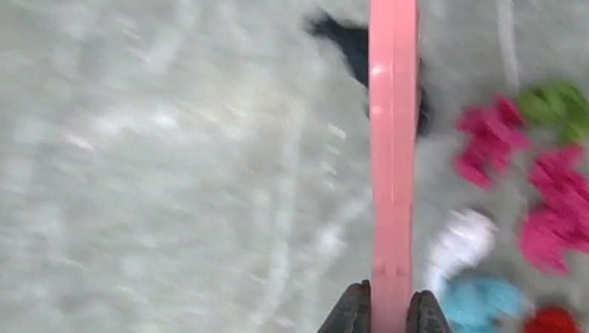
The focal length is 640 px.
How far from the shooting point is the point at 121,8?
36.5 cm

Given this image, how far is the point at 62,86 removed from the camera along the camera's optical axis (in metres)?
0.371

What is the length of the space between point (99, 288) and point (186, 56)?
5.40 inches

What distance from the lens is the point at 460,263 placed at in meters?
0.359

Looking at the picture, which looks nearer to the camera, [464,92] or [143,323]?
[464,92]

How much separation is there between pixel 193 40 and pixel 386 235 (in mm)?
252

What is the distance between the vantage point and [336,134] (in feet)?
1.182

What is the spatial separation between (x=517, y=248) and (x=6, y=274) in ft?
0.942

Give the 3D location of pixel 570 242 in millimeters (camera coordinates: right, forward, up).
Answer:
(160, 346, -43)

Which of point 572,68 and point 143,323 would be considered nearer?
point 572,68

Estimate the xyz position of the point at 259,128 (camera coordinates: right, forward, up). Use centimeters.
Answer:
(-1.7, 36.4, 2.0)

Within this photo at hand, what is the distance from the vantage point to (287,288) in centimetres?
37.0

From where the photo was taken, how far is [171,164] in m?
0.369

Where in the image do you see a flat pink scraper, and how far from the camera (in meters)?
(393, 90), 0.137 meters

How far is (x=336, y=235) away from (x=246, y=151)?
0.068 metres

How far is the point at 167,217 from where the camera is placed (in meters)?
0.372

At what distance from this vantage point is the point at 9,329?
1.260 ft

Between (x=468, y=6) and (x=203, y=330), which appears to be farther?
(x=203, y=330)
